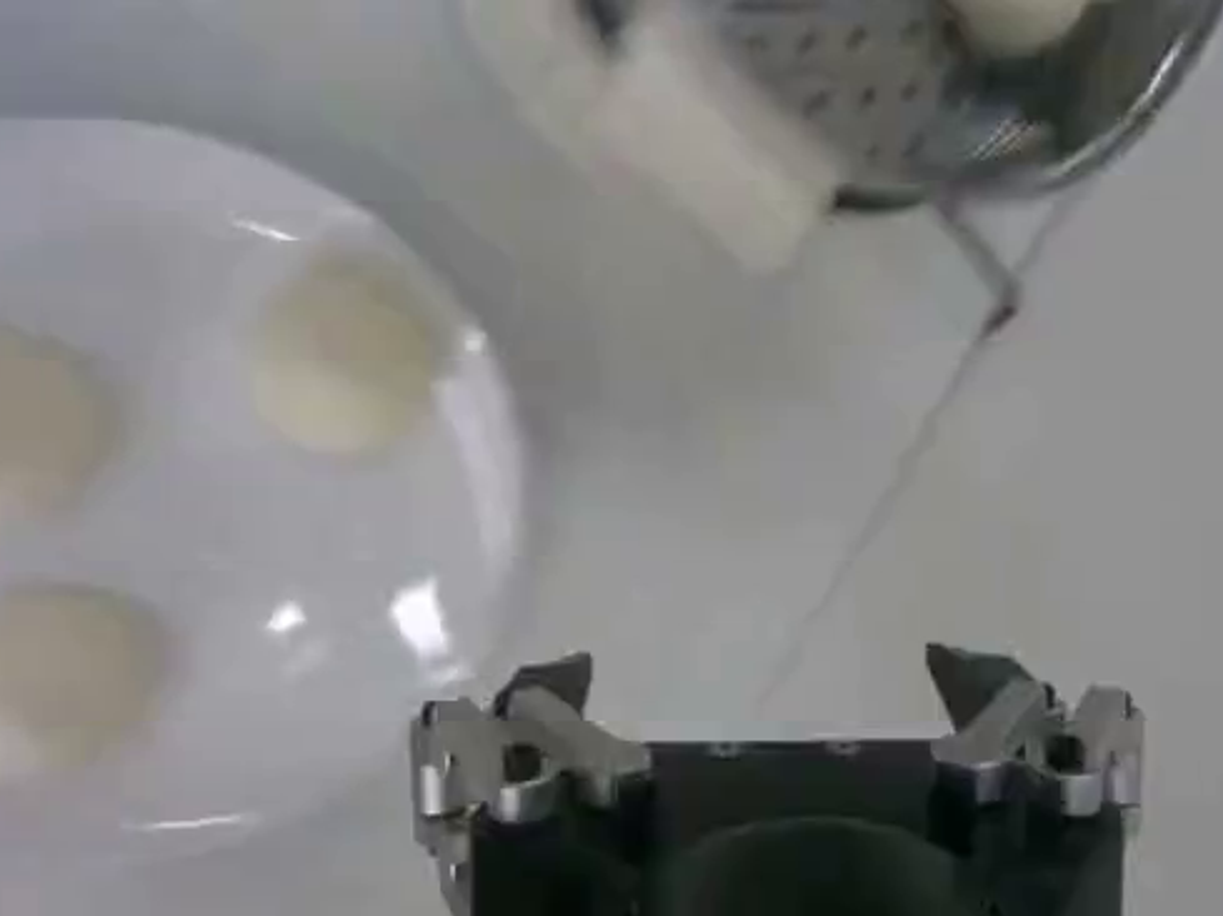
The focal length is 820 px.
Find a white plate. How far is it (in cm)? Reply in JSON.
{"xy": [111, 231], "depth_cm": 32.1}
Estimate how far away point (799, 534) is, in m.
0.540
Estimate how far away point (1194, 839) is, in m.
0.886
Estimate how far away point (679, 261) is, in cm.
46.0
